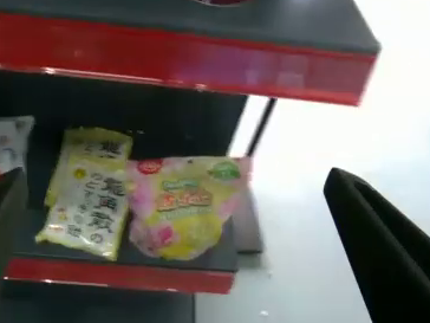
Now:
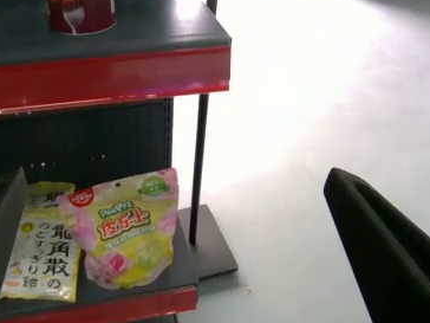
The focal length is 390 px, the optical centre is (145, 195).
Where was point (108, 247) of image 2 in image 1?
[161, 219]
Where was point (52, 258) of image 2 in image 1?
[99, 212]
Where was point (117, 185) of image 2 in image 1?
[189, 161]
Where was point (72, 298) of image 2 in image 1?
[112, 257]
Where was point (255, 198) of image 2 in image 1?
[298, 185]
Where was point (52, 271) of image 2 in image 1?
[97, 225]
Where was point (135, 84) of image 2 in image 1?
[262, 79]
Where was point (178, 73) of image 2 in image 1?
[312, 77]
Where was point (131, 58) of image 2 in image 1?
[267, 50]
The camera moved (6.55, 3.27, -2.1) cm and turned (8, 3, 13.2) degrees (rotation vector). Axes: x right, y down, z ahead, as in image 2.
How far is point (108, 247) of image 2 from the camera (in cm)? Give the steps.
Same point in image 1: (161, 219)
Lens distortion: small
Without the rotation = (161, 219) rotated by (-8, -3, -13.2) degrees = (152, 272)
Parallax in x = 152 - 108 = 44 px
Pixels from centre = 152 - 145 = 7 px
Depth = (focal length * move right - pixels from centre * move ahead) / parallax = (390 * 6.55 - 7 * (-2.1)) / 44 = (2554.5 - (-14.7)) / 44 = 2569.2 / 44 = 58.4 cm
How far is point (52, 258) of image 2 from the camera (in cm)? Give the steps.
Same point in image 1: (99, 212)
Lens distortion: small
Without the rotation = (99, 212) rotated by (-8, -3, -13.2) degrees = (89, 280)
Parallax in x = 89 - 52 = 37 px
Pixels from centre = 89 - 145 = -56 px
Depth = (focal length * move right - pixels from centre * move ahead) / parallax = (390 * 6.55 - (-56) * (-2.1)) / 37 = (2554.5 - 117.6) / 37 = 2436.9 / 37 = 65.9 cm
